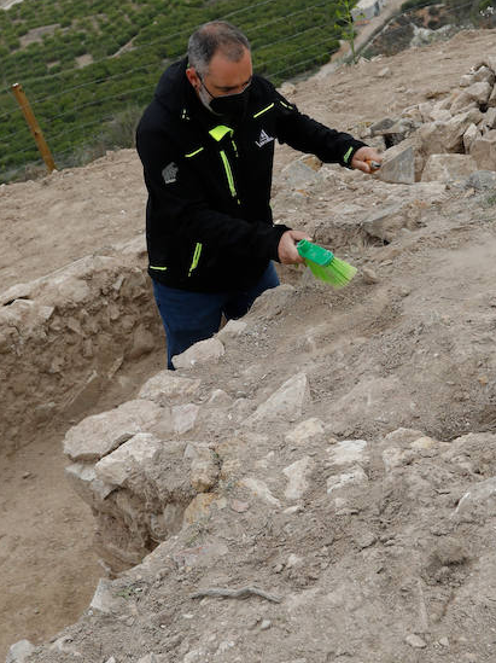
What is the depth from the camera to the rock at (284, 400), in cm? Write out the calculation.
Edges: (254, 422), (306, 373)
True size across the line of sight ≈ 31.7 cm
Size in pixels = √((306 − 254)² + (422 − 373)²) = 71 px
Focal length ≈ 1010 px
Distance = focal length × true size ÷ size in pixels = 1010 × 31.7 ÷ 71 = 450.9 cm
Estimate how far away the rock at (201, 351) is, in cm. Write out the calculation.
Edges: (172, 365), (224, 347)
True size across the line of sight ≈ 28.1 cm
Size in pixels = √((224 − 172)² + (365 − 347)²) = 55 px
Distance = focal length × true size ÷ size in pixels = 1010 × 28.1 ÷ 55 = 516.0 cm
